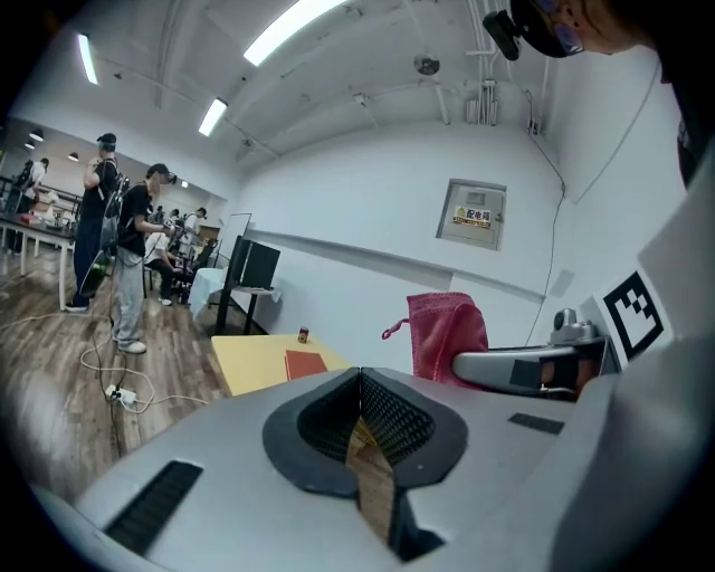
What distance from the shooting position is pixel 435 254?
118.0cm

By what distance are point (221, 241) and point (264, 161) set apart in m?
2.136

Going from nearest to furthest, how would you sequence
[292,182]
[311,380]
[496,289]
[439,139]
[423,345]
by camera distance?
1. [311,380]
2. [423,345]
3. [496,289]
4. [439,139]
5. [292,182]

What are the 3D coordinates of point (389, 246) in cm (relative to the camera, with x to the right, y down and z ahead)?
(25.2, -31.0, 137.3)

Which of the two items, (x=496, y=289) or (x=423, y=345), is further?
(x=496, y=289)

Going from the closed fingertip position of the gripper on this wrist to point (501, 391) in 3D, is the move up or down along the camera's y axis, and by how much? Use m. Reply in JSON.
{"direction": "down", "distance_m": 0.033}

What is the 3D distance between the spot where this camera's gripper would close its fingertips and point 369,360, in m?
1.482

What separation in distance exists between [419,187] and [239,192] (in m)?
4.738

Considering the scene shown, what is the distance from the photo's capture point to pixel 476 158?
3.618 ft

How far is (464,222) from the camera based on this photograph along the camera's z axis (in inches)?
44.74

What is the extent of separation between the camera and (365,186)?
1.614m

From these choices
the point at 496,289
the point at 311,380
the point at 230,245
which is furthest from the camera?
the point at 230,245

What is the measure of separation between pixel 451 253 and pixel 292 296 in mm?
1846

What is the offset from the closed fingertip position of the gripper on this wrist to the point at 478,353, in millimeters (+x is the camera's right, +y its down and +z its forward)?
(94, 7, 10)

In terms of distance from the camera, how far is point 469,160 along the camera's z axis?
44.52 inches

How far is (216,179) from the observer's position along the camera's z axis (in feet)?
10.106

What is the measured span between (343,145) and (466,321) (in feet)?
8.759

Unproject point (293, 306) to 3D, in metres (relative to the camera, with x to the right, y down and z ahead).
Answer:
(-0.830, 0.294, 2.030)

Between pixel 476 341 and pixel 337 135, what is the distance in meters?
3.045

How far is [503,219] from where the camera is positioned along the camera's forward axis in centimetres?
99.0

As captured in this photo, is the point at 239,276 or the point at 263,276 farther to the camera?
the point at 263,276

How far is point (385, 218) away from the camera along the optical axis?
4.712ft

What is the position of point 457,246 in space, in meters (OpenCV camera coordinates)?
(0.714, -0.270, 1.108)

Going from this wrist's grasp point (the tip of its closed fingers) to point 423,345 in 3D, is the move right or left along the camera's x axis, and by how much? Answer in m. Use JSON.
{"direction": "right", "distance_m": 0.057}

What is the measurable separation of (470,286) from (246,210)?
413.4cm

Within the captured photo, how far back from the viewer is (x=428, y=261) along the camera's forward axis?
3.927ft

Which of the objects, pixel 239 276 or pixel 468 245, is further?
pixel 239 276
